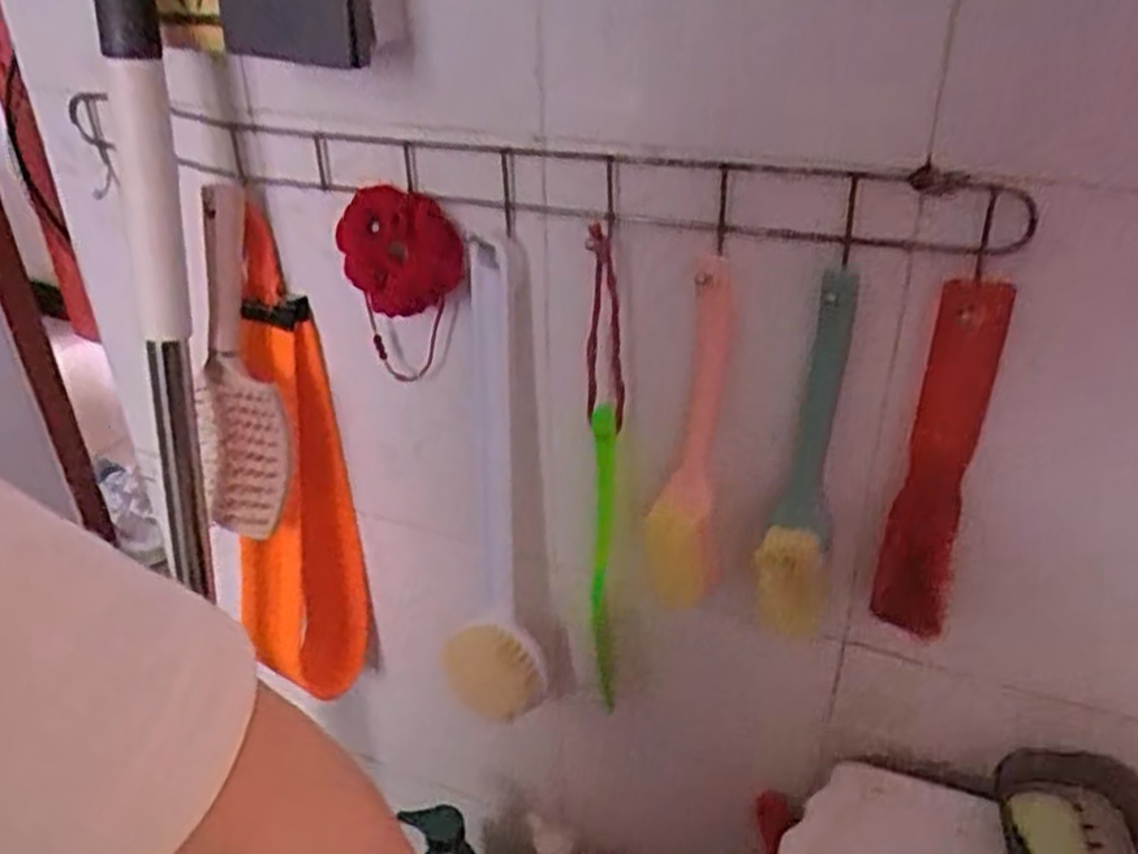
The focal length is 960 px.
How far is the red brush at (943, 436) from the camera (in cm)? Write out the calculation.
Edge pixels: (980, 278), (902, 629)
Real size parallel to the image plane ≈ 18.6 cm
Size in the image = √((980 − 902)² + (629 − 278)²) = 360 px
Distance = focal length × real size ÷ size in the image = 960 × 18.6 ÷ 360 = 49.6 cm
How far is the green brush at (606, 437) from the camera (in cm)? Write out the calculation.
Edge pixels: (606, 234), (606, 707)
Real size parallel to the image plane ≈ 29.1 cm
Size in the image = 707 − 234 = 473 px
Distance = focal length × real size ÷ size in the image = 960 × 29.1 ÷ 473 = 59.1 cm
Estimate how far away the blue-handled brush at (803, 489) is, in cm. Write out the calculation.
Edge pixels: (826, 269), (786, 633)
Real size parallel to the image plane ≈ 19.5 cm
Size in the image = √((826 − 786)² + (633 − 269)²) = 366 px
Distance = focal length × real size ÷ size in the image = 960 × 19.5 ÷ 366 = 51.1 cm
